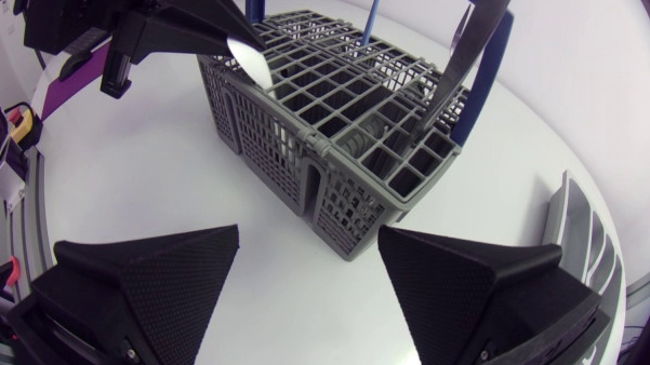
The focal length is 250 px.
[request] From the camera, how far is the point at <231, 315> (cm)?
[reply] Somewhere near 17.3 cm.
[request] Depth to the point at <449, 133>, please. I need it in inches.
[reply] The camera is 5.4 in from the point at <449, 133>.
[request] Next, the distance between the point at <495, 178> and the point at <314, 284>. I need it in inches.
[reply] ~11.1 in
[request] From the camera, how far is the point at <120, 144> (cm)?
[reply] 24.7 cm.
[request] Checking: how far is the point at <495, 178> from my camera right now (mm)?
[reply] It's about 290 mm away.
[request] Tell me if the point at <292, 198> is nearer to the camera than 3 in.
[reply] No
